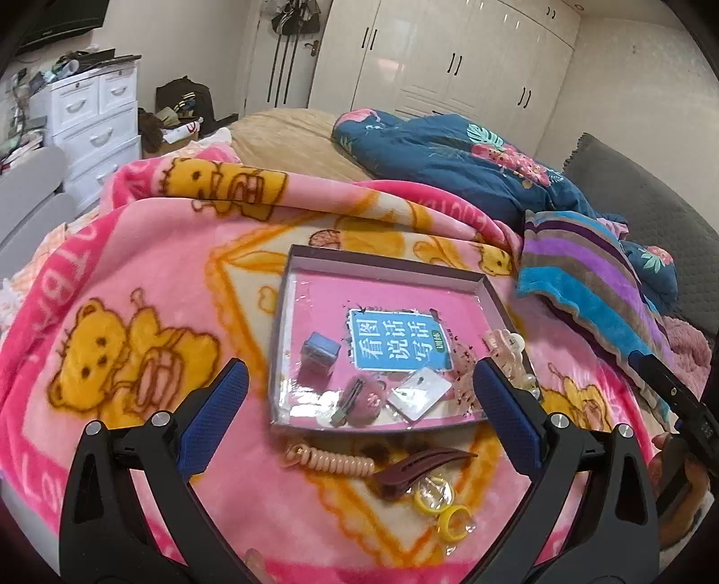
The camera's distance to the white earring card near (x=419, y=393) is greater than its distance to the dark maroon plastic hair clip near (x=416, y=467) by 2.9 inches.
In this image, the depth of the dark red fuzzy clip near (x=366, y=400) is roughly 9.0 inches.
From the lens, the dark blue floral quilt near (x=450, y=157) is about 23.2 inches away.
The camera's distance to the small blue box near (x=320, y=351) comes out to 9.4 inches.
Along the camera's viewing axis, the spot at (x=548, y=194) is 21.9 inches out.
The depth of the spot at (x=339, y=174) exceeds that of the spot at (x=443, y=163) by 4.1 inches.
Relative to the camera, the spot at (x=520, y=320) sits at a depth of 16.2 inches.
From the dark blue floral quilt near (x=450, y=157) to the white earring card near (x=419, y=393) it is 21.8 inches.
